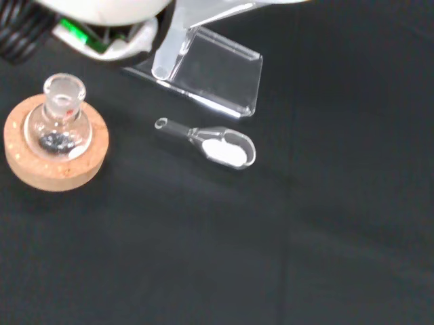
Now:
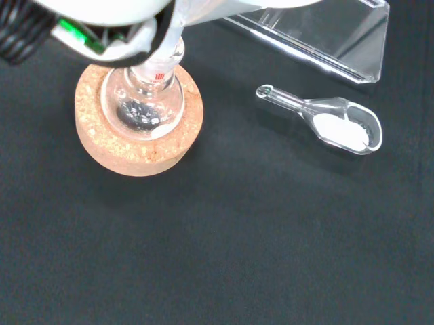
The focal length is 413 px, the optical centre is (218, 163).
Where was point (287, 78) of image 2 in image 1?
[181, 114]
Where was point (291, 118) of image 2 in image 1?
[184, 144]
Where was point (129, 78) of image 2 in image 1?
[46, 114]
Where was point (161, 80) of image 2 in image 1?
[71, 115]
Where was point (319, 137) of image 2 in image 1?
[207, 157]
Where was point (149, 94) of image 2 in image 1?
[63, 126]
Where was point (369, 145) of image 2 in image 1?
[246, 161]
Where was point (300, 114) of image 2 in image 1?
[190, 140]
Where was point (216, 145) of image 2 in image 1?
[123, 166]
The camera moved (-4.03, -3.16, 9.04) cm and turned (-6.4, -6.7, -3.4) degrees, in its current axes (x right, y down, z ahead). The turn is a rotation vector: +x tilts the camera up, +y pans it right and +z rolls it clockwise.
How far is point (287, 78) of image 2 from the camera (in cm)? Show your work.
Match in image 1: (181, 114)
Lens distortion: small
With the camera's turn undone = (181, 114) rotated by (6.4, 6.7, 3.4) degrees = (234, 66)
Disparity in x = 234 - 287 = -53 px
Pixels from centre = 234 - 218 = 16 px
Depth = (focal length * move right - pixels from centre * move ahead) / disparity = (413 * (-4.03) - 16 * 9.04) / (-53) = (-1664.39 - 144.64) / (-53) = -1809.03 / (-53) = 34.1 cm
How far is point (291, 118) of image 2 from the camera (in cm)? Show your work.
Match in image 1: (184, 144)
Lens distortion: small
With the camera's turn undone = (184, 144) rotated by (6.4, 6.7, 3.4) degrees = (235, 97)
Disparity in x = 235 - 291 = -56 px
Pixels from centre = 235 - 218 = 17 px
Depth = (focal length * move right - pixels from centre * move ahead) / disparity = (413 * (-4.03) - 17 * 9.04) / (-56) = (-1664.39 - 153.68) / (-56) = -1818.07 / (-56) = 32.5 cm
